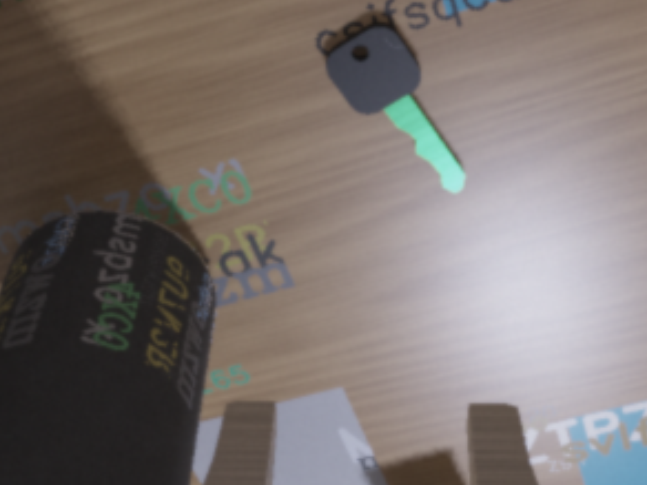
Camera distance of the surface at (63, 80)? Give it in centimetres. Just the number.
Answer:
25.8
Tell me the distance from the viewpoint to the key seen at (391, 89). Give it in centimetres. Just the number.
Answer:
25.4
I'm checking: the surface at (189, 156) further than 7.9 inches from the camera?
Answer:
yep
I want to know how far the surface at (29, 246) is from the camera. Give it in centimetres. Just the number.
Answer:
26.9
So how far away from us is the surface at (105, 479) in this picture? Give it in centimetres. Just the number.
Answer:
20.6
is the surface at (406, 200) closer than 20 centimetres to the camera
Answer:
nope
